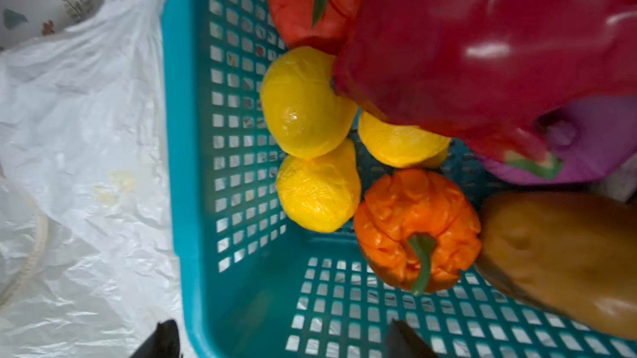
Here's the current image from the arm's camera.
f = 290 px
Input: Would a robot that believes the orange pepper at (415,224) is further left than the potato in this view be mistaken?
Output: no
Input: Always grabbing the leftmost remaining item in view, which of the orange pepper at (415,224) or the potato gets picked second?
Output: the potato
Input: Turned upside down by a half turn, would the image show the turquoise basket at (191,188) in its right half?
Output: yes
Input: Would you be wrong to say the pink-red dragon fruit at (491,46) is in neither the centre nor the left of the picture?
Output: no
